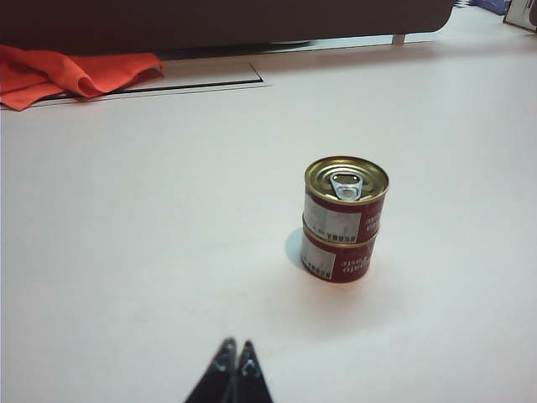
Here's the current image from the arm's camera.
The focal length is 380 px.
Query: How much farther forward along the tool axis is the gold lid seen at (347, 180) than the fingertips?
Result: The axial distance from the jaws to the gold lid seen at (347, 180) is 0.154 m.
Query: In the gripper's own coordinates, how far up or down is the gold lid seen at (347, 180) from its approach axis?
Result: The up/down move of the end effector in its own frame that lines it up with the gold lid seen at (347, 180) is 0.026 m down.
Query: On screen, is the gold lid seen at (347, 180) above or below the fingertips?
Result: The gold lid seen at (347, 180) appears above the fingertips in the photo.
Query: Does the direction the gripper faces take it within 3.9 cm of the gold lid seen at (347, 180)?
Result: No.
